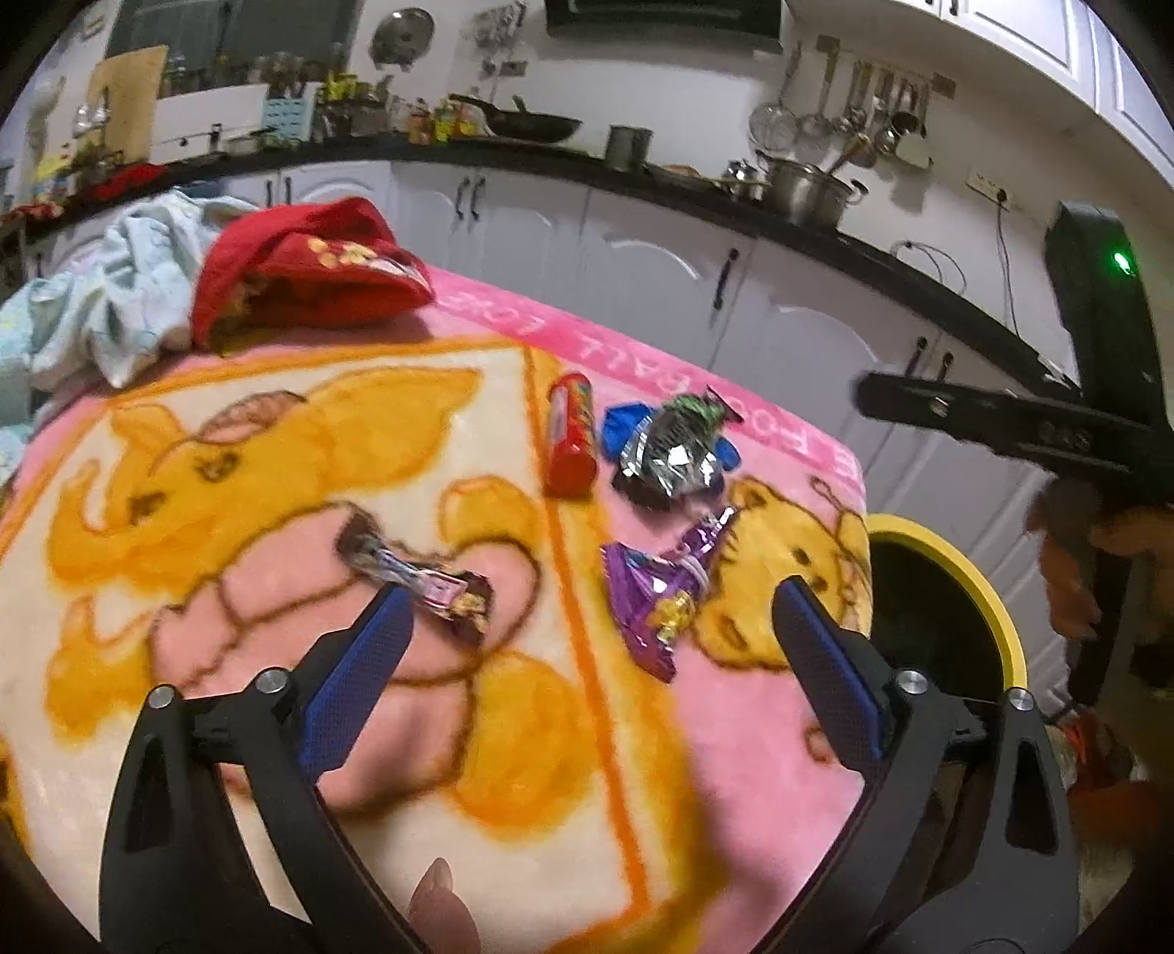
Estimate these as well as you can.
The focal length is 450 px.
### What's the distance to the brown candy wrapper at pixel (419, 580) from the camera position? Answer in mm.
~169 mm

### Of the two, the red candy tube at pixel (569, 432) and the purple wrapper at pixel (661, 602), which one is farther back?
the red candy tube

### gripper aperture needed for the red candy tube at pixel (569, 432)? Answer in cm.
~2.7 cm

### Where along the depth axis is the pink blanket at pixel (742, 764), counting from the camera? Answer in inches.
~5.7 in

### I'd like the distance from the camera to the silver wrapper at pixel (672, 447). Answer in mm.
~246 mm

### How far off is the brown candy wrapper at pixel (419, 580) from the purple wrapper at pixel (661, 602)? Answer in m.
~0.099 m

